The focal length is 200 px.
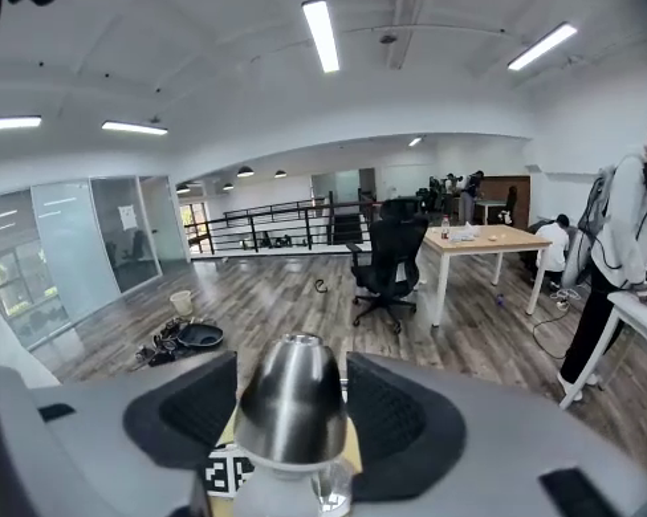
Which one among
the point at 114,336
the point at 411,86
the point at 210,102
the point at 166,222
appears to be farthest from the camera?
the point at 166,222

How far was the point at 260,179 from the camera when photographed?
4957mm

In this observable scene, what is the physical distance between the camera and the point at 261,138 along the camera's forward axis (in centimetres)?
350.2

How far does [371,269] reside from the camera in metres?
1.700

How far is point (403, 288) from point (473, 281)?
1516 millimetres

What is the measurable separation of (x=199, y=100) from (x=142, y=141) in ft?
5.375

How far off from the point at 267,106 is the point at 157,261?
417.1 cm

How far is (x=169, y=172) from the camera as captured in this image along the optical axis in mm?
3940

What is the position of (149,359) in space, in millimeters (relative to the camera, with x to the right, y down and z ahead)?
(-1592, 981, 1330)

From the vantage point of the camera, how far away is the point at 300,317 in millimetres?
2069

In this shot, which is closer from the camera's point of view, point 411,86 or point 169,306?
point 169,306

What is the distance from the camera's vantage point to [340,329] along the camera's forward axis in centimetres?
185.0

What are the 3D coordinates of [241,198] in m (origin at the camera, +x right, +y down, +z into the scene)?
(-2.244, -1.708, 5.152)

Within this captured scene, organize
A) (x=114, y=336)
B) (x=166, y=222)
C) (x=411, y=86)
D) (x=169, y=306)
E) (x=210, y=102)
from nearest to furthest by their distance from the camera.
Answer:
(x=114, y=336) < (x=169, y=306) < (x=411, y=86) < (x=210, y=102) < (x=166, y=222)

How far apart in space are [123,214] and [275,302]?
3.696 m

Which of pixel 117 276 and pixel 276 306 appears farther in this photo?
pixel 117 276

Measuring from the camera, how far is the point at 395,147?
15.979ft

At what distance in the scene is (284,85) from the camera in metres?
3.028

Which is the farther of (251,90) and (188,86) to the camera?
(251,90)

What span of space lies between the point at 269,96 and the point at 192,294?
12.858 ft

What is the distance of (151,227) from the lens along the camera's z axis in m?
3.936

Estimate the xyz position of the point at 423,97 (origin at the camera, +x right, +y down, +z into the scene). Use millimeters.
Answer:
(1866, -2783, 2864)

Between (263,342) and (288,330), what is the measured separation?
0.896 ft
